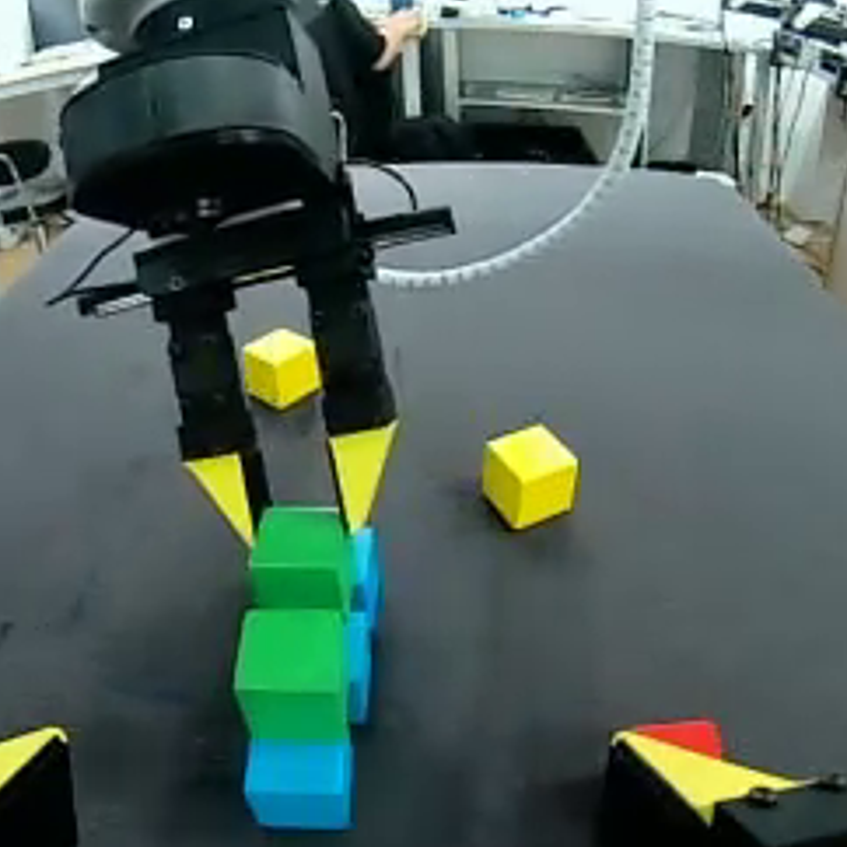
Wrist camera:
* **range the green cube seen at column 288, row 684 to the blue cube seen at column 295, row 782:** 3cm
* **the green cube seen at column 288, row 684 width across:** 3cm
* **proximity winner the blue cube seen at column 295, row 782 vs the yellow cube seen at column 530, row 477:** The blue cube
